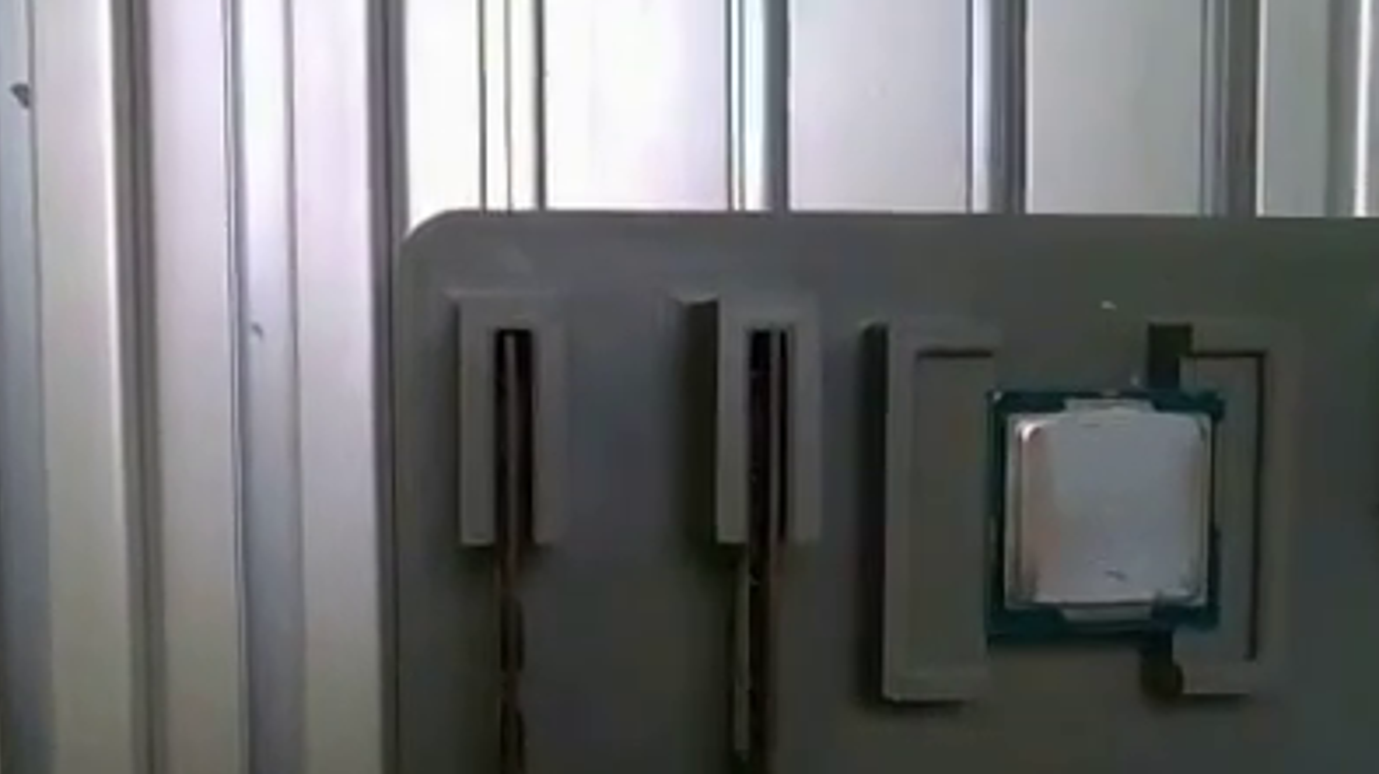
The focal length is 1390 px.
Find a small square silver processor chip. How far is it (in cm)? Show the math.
Location: (1111, 478)
Edge pixels: (1106, 397), (1106, 621)
Size in pixels = 621 - 397 = 224 px
True size ~ 3.4 cm
Distance from the camera = focal length * true size / size in pixels = 1390 * 3.4 / 224 = 21.1 cm
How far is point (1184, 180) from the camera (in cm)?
22.3
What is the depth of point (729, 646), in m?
0.21
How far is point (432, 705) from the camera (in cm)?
21.5
